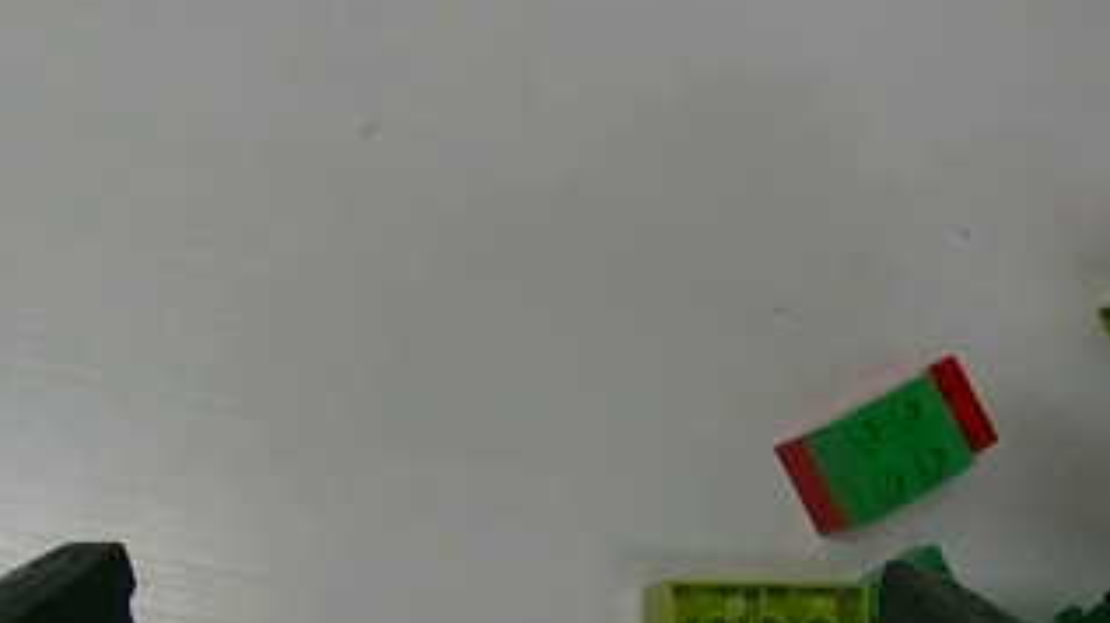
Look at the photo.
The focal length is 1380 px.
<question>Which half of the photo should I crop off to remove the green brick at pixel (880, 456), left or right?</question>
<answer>right</answer>
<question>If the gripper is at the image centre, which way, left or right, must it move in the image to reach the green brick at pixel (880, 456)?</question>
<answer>right</answer>
